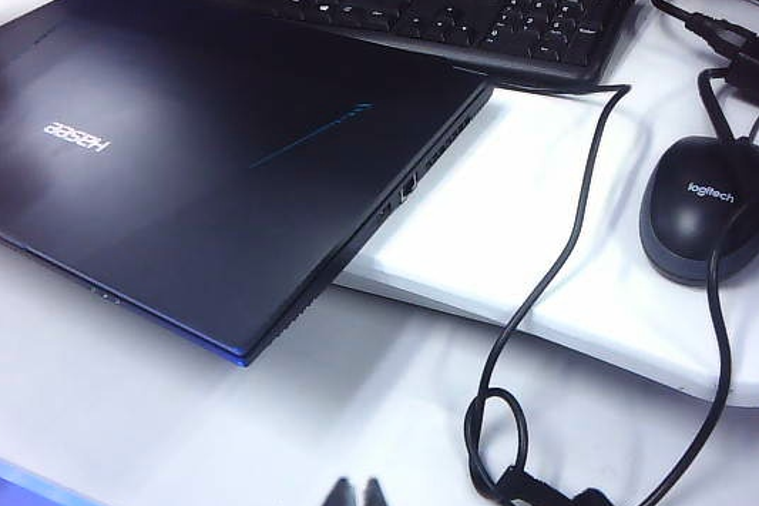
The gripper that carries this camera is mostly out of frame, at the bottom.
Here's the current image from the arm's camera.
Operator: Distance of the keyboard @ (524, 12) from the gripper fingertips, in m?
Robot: 0.423 meters
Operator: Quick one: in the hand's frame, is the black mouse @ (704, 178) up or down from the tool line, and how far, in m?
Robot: 0.053 meters down
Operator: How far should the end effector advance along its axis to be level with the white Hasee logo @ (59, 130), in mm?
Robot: 279 millimeters
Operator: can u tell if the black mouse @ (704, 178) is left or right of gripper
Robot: right
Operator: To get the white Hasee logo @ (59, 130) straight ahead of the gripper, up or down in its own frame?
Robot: down
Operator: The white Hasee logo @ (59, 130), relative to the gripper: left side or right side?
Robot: left
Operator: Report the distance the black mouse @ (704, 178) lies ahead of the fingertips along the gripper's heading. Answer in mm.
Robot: 209 millimeters
